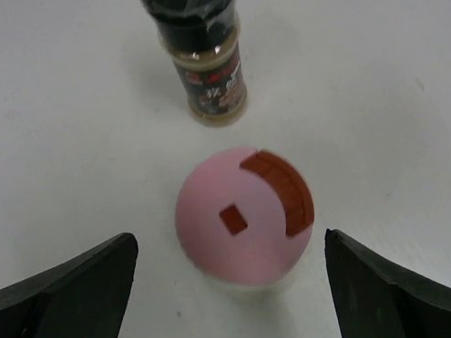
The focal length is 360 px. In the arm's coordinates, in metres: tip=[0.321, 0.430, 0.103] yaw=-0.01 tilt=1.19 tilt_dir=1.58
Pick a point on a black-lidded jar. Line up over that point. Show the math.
Black-lidded jar: pixel (189, 4)
Spot straight below the gripper: (230, 239)
Gap right in the image ~ -0.013 m
Gap up in the image ~ 0.090 m
Image right, in the arm's axes = (cos(yaw), sin(yaw)) = (cos(-0.01), sin(-0.01)) = (1.000, -0.010)
Image up, in the arm's axes = (-sin(yaw), cos(yaw)) = (0.010, 1.000)
Move = gap right * image right + gap up * image up = -0.013 * (1.000, -0.010) + 0.090 * (0.010, 1.000) = (-0.012, 0.090) m
Goal = tip + move = (0.321, 0.430) + (-0.012, 0.090) = (0.309, 0.520) m
Length of the move = sqrt((-0.012)**2 + 0.090**2) = 0.091 m
Lined up already (within 0.02 m)? 0.091 >= 0.02, so no
